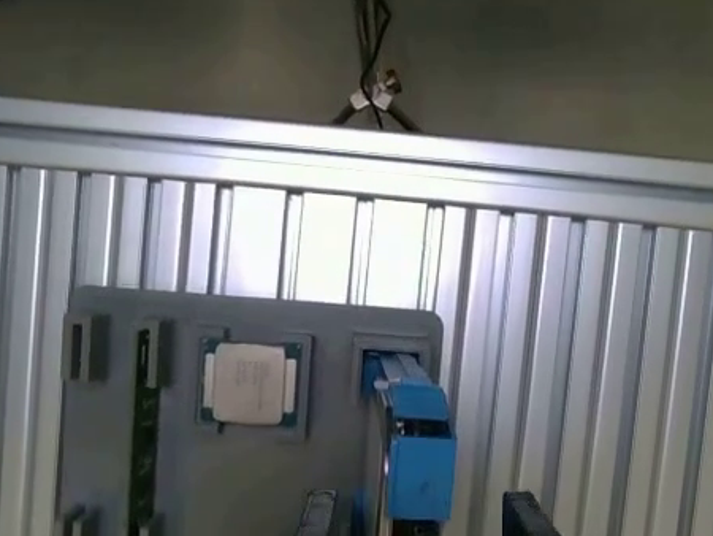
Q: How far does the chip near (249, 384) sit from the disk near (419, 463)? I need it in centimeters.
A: 16.0 centimetres.
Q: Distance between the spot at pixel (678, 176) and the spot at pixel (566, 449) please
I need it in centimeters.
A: 16.4 centimetres.
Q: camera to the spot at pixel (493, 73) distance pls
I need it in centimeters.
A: 116.6 centimetres.
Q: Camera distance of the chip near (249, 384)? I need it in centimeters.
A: 32.6 centimetres.
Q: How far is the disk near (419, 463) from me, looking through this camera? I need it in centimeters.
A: 18.5 centimetres.
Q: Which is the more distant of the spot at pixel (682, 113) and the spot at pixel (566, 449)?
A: The spot at pixel (682, 113).
